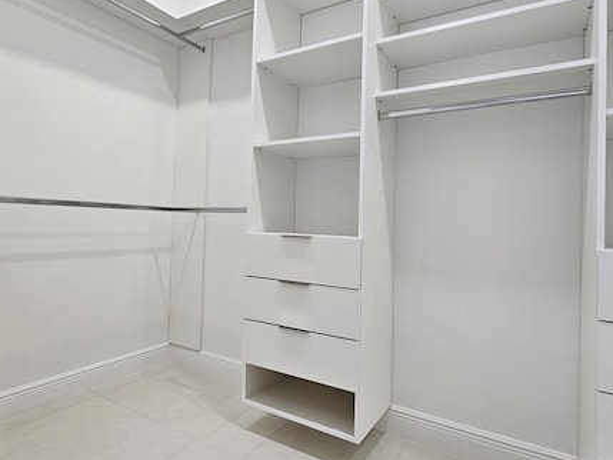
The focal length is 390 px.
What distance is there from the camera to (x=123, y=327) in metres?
2.38

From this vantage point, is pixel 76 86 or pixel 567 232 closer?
pixel 567 232

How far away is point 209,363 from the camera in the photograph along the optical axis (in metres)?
2.43

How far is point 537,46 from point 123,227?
2.29m

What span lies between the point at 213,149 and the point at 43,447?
5.52 feet

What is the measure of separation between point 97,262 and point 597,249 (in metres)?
2.31

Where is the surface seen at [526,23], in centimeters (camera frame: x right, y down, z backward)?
(79, -74, -136)

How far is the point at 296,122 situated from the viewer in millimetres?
2079

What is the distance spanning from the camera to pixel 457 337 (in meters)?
1.69

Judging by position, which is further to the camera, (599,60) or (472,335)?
(472,335)

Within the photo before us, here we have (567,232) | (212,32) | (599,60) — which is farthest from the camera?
(212,32)

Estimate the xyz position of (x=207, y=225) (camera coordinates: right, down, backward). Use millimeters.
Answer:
(-619, -38, -2468)

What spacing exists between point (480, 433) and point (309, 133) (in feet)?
5.13

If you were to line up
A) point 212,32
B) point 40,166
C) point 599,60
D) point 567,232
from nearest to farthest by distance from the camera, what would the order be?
point 599,60, point 567,232, point 40,166, point 212,32

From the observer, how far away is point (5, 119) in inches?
71.5

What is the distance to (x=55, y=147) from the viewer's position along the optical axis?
2004 millimetres

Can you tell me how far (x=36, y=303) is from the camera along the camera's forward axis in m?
1.98

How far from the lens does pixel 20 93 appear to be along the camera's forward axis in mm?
1860

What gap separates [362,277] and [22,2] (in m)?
2.07

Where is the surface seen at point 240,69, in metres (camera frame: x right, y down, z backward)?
(-0.40, -0.98, -2.33)

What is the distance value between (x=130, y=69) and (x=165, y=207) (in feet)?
2.87

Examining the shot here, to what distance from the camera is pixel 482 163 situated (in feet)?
5.33

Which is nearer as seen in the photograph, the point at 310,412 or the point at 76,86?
the point at 310,412
